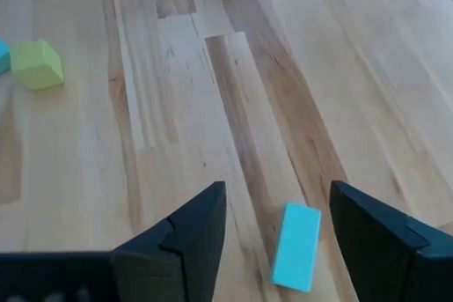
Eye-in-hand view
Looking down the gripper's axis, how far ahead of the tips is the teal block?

77 millimetres

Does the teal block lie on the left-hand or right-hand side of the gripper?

right

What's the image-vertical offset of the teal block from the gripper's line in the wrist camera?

92 millimetres down

